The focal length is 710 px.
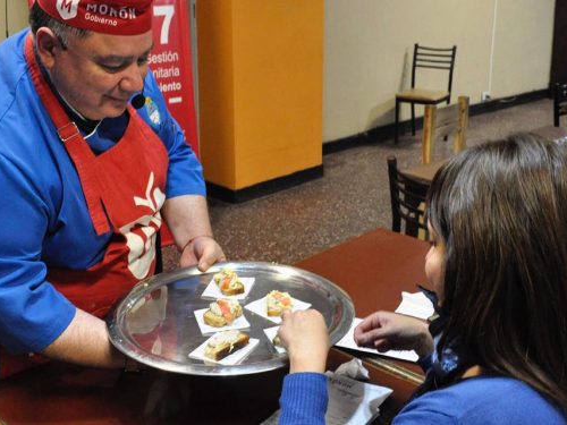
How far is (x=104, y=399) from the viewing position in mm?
1336

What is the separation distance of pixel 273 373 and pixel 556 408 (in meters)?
0.63

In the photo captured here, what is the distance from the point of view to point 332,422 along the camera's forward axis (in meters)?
1.26

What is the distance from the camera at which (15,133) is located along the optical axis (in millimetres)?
1273

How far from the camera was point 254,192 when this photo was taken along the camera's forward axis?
16.9 feet

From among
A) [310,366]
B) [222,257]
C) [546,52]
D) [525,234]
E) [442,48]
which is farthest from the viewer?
[546,52]

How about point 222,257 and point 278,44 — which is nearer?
point 222,257

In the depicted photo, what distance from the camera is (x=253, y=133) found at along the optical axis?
4.99 metres

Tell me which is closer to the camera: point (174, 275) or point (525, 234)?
point (525, 234)

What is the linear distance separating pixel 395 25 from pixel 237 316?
5595mm

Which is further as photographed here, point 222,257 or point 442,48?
point 442,48

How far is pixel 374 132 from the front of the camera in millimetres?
6702

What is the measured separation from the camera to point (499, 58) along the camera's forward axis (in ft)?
26.7

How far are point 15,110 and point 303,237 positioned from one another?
3198 mm

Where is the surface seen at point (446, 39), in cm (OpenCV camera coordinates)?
(167, -178, 729)

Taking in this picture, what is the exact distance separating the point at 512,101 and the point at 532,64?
0.59 metres

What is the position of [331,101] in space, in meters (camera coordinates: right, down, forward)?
(0.42, -0.96, 6.16)

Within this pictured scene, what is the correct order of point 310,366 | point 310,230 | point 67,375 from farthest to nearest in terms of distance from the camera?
1. point 310,230
2. point 67,375
3. point 310,366

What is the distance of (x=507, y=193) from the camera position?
947mm

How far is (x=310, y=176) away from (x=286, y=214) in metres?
0.82

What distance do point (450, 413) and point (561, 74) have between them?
28.7 feet

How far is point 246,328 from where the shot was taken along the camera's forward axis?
1461 millimetres

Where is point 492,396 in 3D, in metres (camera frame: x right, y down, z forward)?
(0.27, 0.24, 0.92)
